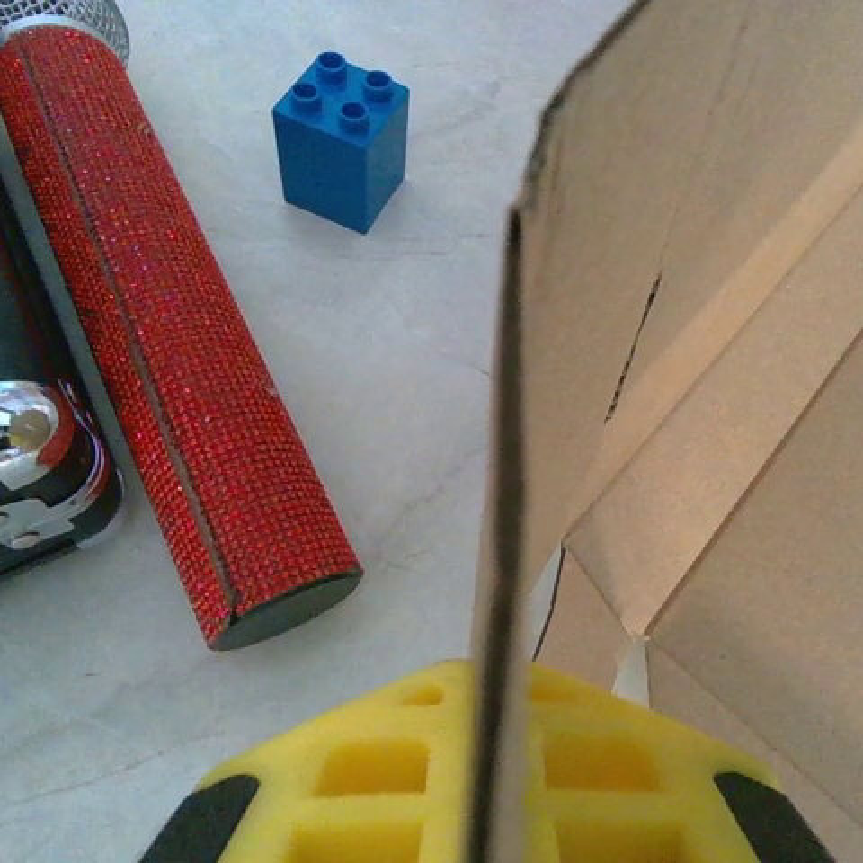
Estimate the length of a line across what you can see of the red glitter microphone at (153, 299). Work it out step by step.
Physical span ≈ 3.8 cm
Opposite edges: (83, 330), (220, 270)
Span in the image = √((220 − 83)² + (330 − 270)²) = 150 px
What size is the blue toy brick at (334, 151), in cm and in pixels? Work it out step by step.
Physical span ≈ 5.0 cm
Opposite edges: (308, 212), (370, 70)
Span in the image = √((370 − 308)² + (212 − 70)²) = 155 px
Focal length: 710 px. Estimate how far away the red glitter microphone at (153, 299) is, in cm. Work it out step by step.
Depth = focal length × physical span / span in the image = 710 × 3.8 / 150 = 18.0 cm
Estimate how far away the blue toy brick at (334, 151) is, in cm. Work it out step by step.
Depth = focal length × physical span / span in the image = 710 × 5.0 / 155 = 22.9 cm
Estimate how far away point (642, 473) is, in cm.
19.4
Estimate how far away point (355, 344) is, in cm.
22.4
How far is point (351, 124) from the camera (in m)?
0.210
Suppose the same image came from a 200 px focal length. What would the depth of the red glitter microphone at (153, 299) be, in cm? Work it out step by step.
Depth = focal length × physical span / span in the image = 200 × 3.8 / 150 = 5.1 cm
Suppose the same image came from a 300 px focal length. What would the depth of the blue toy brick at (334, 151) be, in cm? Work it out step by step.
Depth = focal length × physical span / span in the image = 300 × 5.0 / 155 = 9.7 cm
